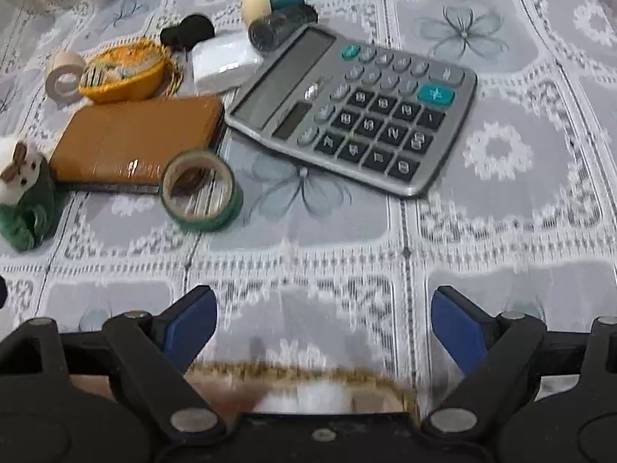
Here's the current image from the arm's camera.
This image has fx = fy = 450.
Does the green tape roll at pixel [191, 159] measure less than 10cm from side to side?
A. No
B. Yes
B
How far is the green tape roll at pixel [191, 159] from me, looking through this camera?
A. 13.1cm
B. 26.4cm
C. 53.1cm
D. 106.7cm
B
